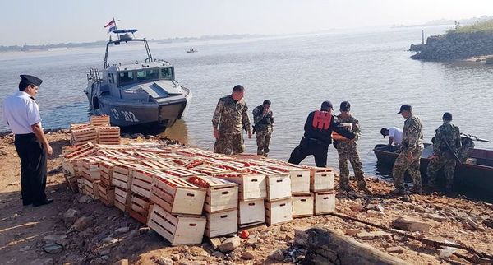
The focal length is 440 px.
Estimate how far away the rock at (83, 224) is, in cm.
656.2
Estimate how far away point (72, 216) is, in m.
6.918
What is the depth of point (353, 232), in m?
6.055
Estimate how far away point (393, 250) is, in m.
5.492
